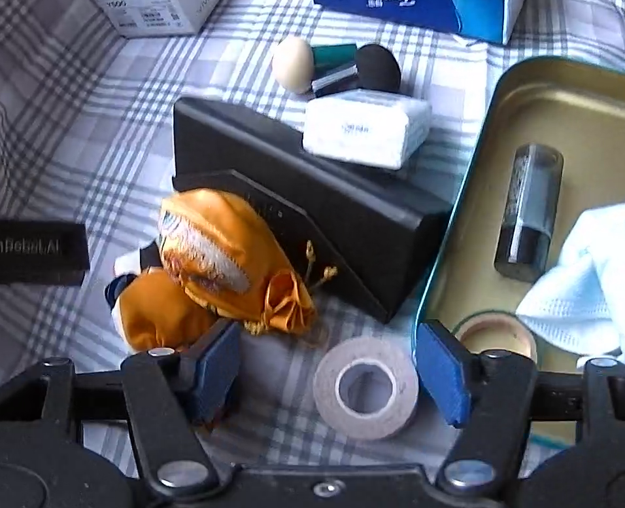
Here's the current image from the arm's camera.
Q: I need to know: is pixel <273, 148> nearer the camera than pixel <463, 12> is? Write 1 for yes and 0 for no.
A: 1
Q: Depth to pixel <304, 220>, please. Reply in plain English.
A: Pixel <304, 220> sits 9.4 in from the camera.
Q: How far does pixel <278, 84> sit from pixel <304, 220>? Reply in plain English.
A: From pixel <304, 220> to pixel <278, 84> it is 5.6 in.
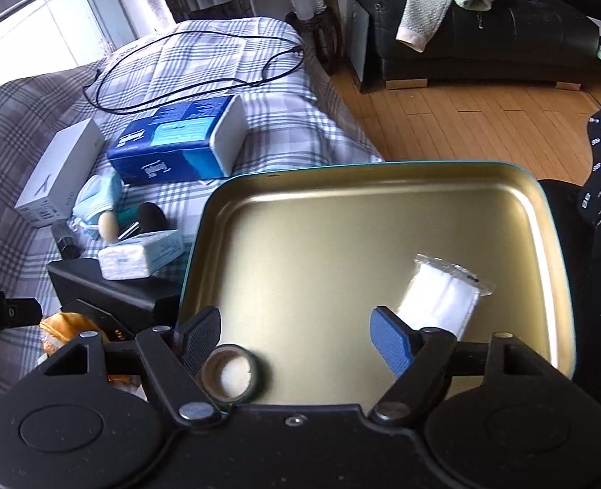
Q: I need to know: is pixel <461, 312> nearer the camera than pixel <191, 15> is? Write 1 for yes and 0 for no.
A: 1
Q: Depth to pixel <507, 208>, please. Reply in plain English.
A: Pixel <507, 208> sits 10.1 in from the camera.
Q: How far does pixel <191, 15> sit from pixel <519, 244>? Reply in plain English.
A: From pixel <519, 244> to pixel <191, 15> it is 40.6 in.
